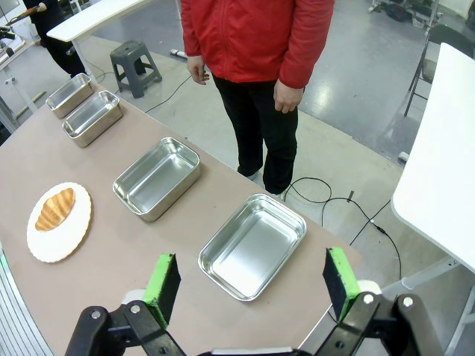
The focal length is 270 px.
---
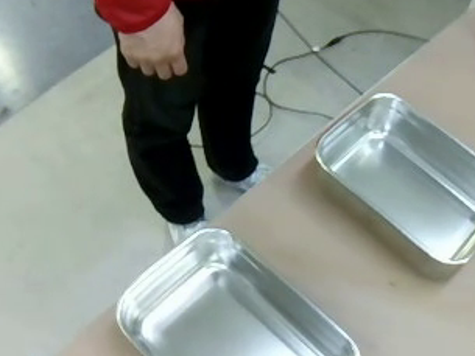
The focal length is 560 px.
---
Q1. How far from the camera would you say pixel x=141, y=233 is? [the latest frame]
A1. 155 centimeters.

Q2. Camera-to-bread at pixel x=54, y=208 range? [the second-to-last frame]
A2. 55 centimeters.

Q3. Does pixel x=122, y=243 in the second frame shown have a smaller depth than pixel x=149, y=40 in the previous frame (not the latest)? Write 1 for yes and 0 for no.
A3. 1

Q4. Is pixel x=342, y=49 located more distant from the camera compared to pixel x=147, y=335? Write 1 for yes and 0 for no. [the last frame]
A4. 1

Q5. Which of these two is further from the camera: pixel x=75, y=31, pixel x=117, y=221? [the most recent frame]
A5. Pixel x=75, y=31.

